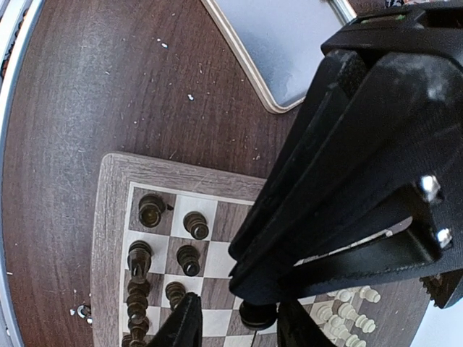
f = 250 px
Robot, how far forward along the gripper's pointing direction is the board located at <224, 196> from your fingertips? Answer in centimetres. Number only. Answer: 9.2
